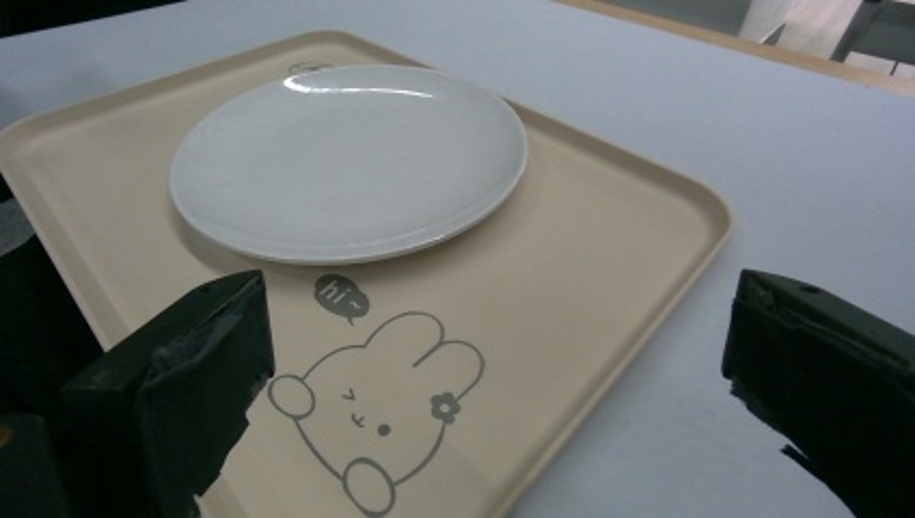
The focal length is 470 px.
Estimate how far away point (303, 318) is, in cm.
20.6
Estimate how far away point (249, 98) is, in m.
0.323
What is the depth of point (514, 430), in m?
0.171
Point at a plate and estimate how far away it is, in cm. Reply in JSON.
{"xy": [348, 158], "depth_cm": 29.1}
